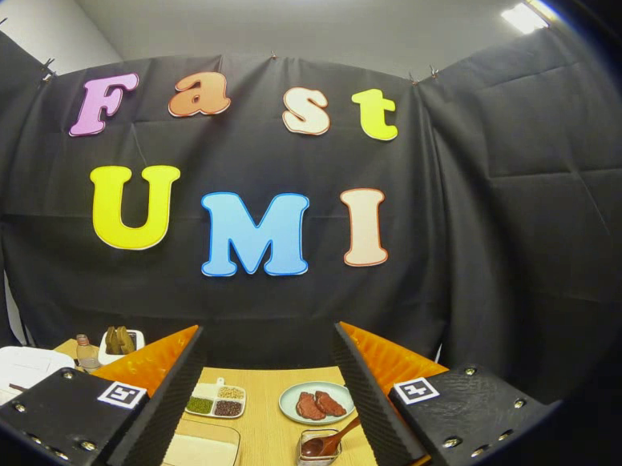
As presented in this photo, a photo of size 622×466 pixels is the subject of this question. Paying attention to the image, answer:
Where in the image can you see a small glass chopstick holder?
(319, 448)

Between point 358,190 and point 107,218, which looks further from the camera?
point 358,190

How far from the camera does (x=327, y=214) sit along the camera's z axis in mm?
887

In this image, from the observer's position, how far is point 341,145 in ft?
3.043

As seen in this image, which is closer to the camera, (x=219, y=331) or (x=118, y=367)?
(x=118, y=367)

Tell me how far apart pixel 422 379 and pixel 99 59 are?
266.9 centimetres

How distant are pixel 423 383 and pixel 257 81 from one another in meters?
1.103

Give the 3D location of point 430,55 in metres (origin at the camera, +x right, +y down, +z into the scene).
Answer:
(1.050, -1.547, 1.422)

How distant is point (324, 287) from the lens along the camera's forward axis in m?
0.866

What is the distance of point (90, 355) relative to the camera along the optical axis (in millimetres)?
374

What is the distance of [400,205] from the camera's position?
3.167ft

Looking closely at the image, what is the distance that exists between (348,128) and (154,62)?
892 millimetres

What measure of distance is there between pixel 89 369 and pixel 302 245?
77.2 cm

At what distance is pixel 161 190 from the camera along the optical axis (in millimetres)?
715

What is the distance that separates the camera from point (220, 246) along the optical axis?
2.558 feet

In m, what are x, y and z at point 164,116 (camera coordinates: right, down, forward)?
(-0.504, -0.473, 0.722)

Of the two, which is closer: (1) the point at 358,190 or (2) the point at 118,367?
(2) the point at 118,367

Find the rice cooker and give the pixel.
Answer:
[24, 368]

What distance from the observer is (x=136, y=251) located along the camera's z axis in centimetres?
69.6

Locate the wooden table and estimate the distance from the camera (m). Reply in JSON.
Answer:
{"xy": [264, 408], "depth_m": 0.511}
